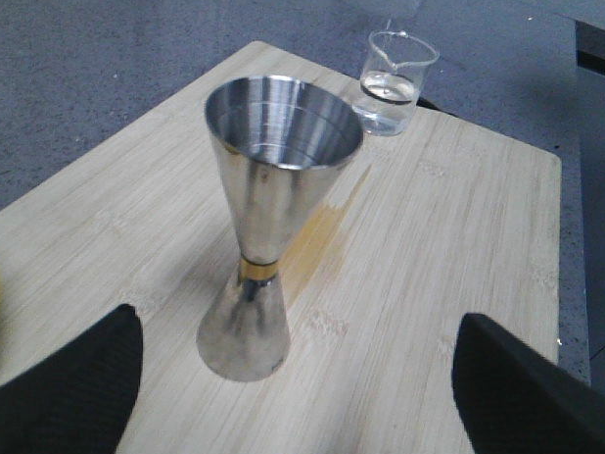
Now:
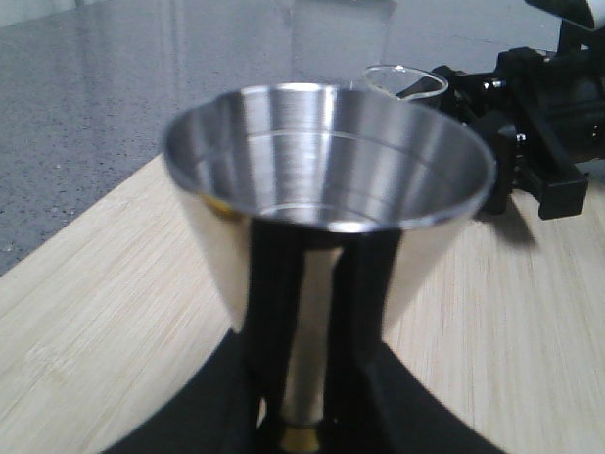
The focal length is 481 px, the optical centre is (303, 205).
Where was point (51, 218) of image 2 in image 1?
[109, 119]
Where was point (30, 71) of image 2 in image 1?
out of view
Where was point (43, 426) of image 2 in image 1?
[106, 258]
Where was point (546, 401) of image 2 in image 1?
[441, 301]
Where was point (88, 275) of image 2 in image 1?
[138, 167]
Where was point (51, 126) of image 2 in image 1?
[110, 38]
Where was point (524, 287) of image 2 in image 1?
[457, 227]
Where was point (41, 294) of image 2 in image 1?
[105, 176]
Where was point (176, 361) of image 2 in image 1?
[194, 235]
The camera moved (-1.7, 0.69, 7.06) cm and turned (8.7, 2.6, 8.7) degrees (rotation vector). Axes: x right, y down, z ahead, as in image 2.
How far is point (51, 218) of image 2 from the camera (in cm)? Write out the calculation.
In image 1: (109, 119)
Lens distortion: small
Corrected for the turn = (109, 119) rotated by (-8.7, -2.6, -8.7) degrees = (80, 224)
Shift in x = 80 - 51 = 29 px
Pixels from centre = 80 - 303 = -223 px
Depth = (focal length * move right - pixels from centre * move ahead) / shift = (481 * (-1.7) - (-223) * 7.06) / 29 = (-817.7 - (-1574.38)) / 29 = 756.68 / 29 = 26.1 cm
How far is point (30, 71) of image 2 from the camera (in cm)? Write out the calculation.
In image 1: out of view, so can't triangulate
Depth ~ 44.3 cm
